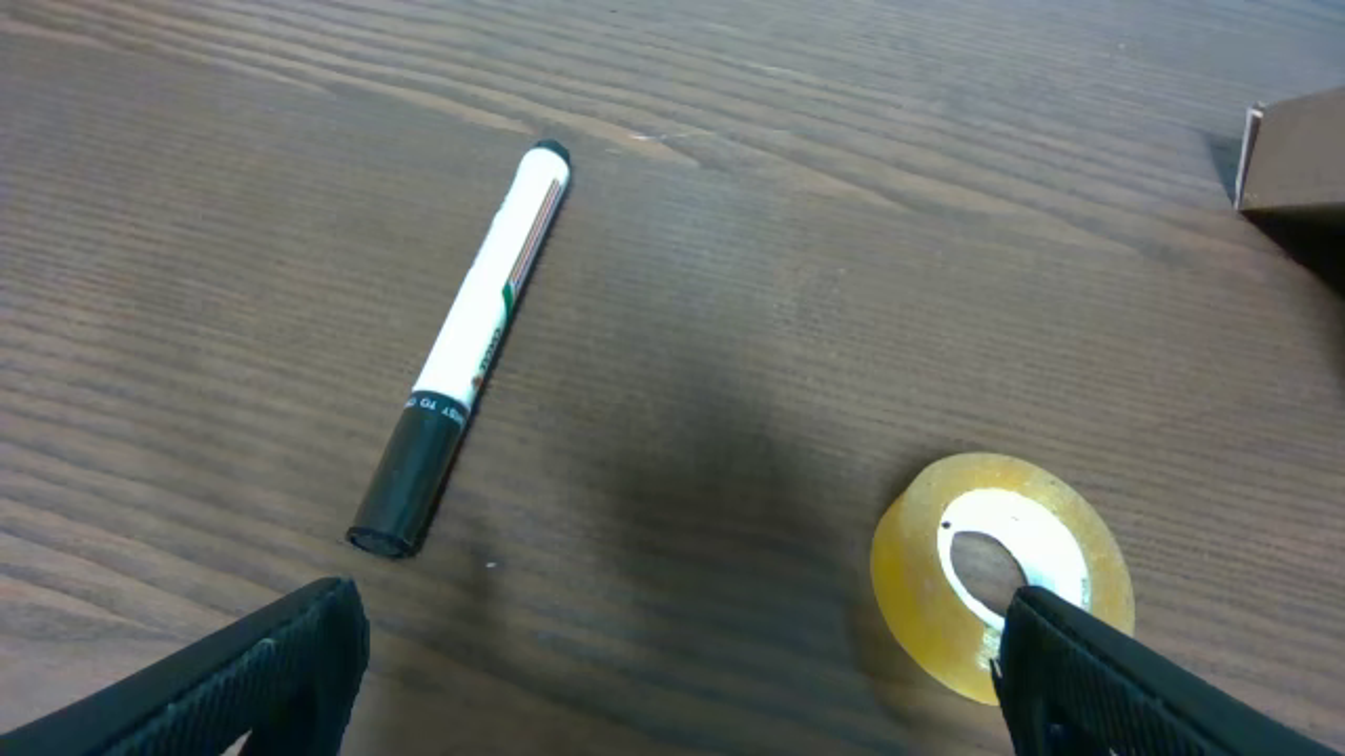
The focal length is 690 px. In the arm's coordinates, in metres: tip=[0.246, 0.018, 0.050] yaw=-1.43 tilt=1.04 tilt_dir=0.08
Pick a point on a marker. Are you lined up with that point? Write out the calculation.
Marker: at (394, 515)
Where the gripper would land if lowered straight down: (641, 695)
Gap right in the picture ≈ -0.060 m
Gap up in the picture ≈ 0.035 m
Picture right, in the arm's axes = (cos(yaw), sin(yaw)) = (cos(-1.43), sin(-1.43)) = (0.140, -0.990)
Picture up, in the arm's axes = (-sin(yaw), cos(yaw)) = (0.990, 0.140)
Move = gap right × picture right + gap up × picture up = -0.060 × (0.140, -0.990) + 0.035 × (0.990, 0.140) = (0.026, 0.064) m
Goal = tip + move = (0.246, 0.018) + (0.026, 0.064) = (0.272, 0.082) m
Length of the move = √(0.026² + 0.064²) = 0.069 m
Lined up (within 0.02 m)? 0.069 ≥ 0.02, so no
